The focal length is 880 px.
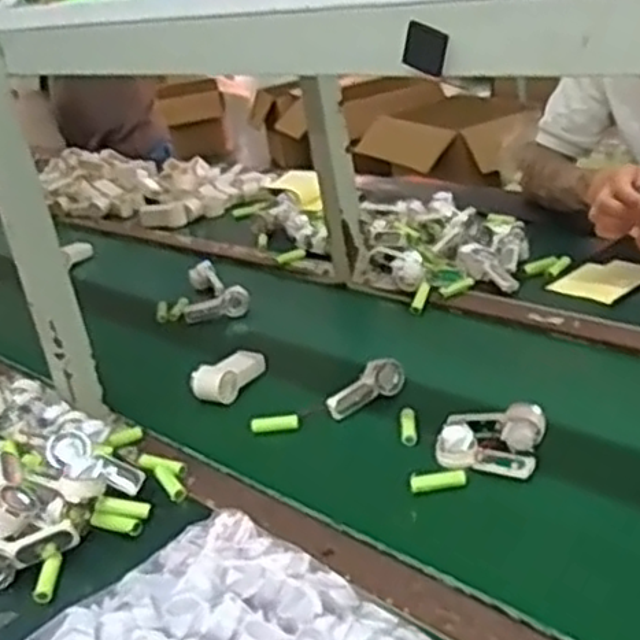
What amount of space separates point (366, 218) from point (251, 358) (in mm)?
378

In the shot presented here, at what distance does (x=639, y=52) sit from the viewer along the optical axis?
40.9 centimetres

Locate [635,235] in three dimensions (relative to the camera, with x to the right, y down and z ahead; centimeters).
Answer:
(39.5, -10.6, 109.3)

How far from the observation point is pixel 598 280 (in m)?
1.148

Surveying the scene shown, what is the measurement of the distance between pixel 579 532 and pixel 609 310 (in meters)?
0.392

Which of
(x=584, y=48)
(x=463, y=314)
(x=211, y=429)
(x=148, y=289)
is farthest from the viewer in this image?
(x=148, y=289)

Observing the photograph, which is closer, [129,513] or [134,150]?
[129,513]

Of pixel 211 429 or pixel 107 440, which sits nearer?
pixel 107 440

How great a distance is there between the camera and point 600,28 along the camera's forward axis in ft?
1.371

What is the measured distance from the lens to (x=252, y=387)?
1.048m

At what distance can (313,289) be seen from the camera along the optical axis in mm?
1310

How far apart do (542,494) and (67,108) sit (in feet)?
6.684

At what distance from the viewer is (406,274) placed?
121.5 cm

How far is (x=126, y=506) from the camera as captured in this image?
82.3 cm

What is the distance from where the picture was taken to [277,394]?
1.022 m

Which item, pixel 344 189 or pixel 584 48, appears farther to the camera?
pixel 344 189

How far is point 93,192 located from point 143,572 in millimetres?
1355

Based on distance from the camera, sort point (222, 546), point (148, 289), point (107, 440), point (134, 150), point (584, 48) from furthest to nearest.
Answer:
point (134, 150), point (148, 289), point (107, 440), point (222, 546), point (584, 48)

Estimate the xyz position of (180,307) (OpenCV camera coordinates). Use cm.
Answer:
(-20.5, -1.8, 130.4)

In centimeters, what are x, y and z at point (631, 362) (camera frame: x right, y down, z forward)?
(33.5, 4.6, 94.4)

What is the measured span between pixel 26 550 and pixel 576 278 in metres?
0.749

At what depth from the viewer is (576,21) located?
42.5 centimetres

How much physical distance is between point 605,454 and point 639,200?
38.7 centimetres
